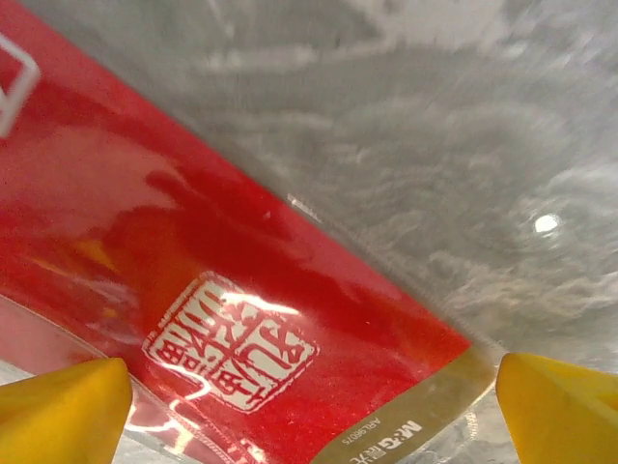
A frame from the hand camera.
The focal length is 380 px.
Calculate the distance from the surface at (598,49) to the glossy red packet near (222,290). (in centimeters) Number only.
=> 9.7
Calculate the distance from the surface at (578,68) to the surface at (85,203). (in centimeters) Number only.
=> 11.2
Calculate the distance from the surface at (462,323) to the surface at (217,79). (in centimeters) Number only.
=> 8.5
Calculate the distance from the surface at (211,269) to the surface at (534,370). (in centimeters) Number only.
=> 7.6
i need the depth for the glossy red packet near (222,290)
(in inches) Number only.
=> 3.7
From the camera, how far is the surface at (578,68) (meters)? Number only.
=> 0.076
